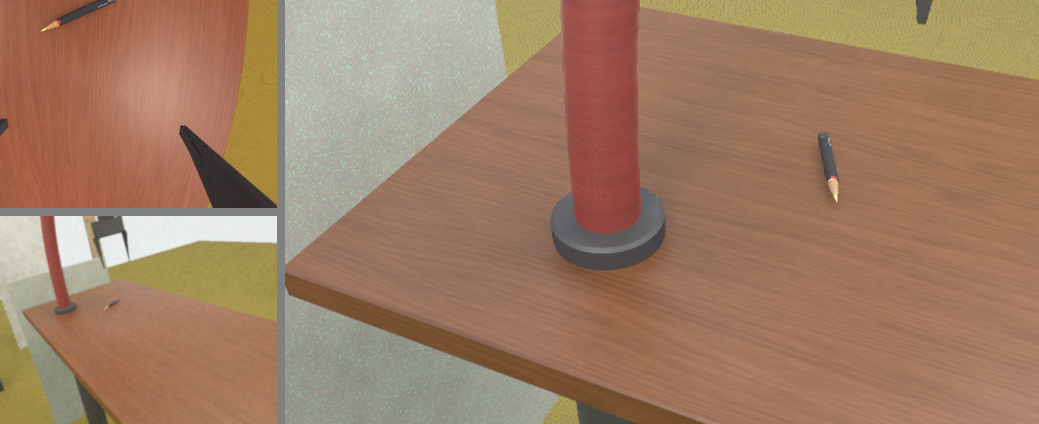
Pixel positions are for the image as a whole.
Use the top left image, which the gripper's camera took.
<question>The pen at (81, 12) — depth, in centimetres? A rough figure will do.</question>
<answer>23cm</answer>
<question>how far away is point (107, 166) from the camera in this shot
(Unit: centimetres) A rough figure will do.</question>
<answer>33cm</answer>
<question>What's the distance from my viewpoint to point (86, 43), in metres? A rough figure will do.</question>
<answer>0.26m</answer>
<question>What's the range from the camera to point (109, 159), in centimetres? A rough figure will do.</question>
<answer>32cm</answer>
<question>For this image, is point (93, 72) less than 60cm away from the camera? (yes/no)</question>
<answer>yes</answer>
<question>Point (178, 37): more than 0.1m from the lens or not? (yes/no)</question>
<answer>yes</answer>
